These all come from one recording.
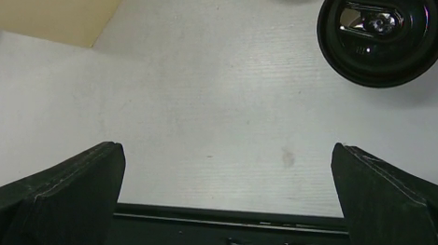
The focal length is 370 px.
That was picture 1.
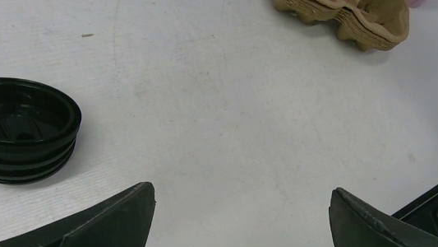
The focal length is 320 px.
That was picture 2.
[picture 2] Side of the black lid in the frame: left.
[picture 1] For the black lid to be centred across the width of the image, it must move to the left.
